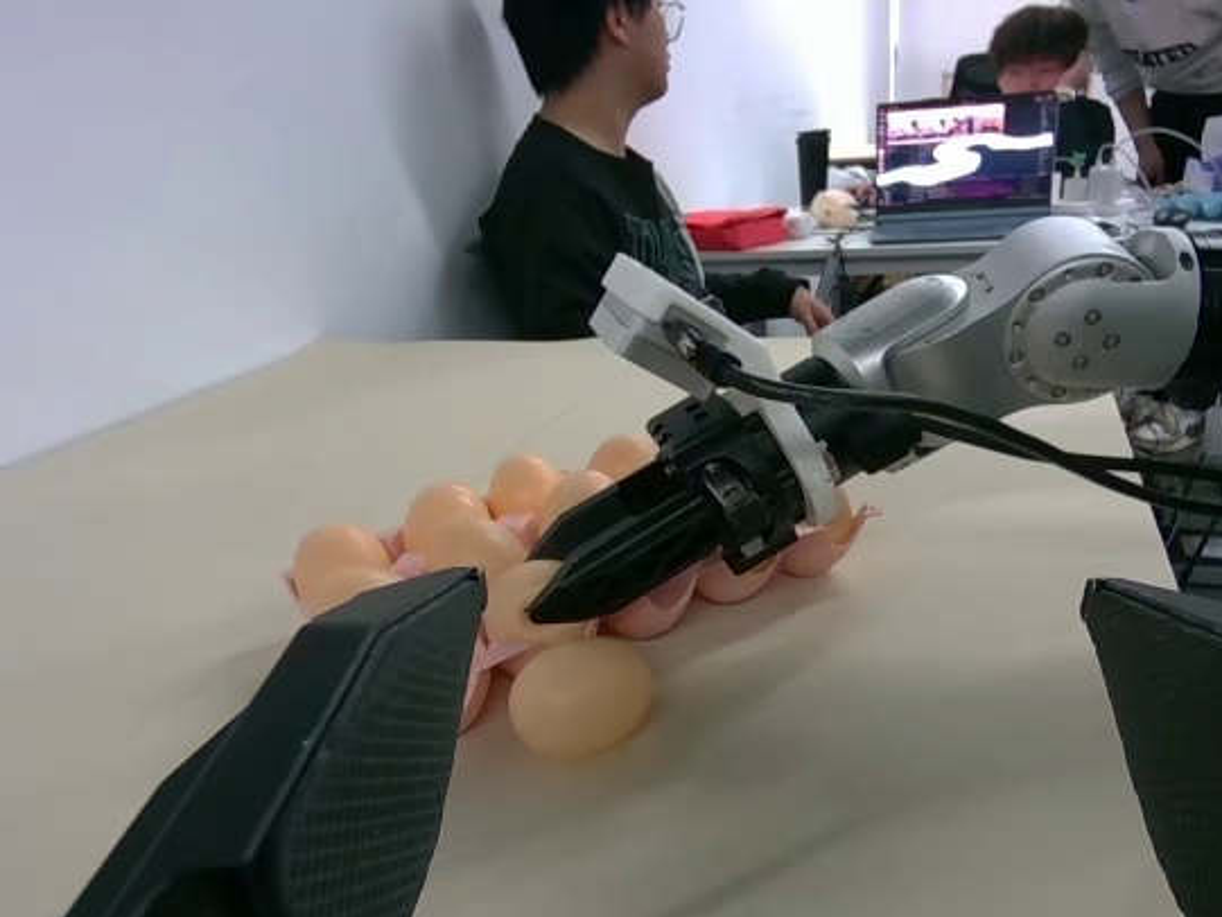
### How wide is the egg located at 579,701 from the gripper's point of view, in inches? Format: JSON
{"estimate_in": 1.9}

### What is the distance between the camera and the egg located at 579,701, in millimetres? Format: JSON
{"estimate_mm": 293}

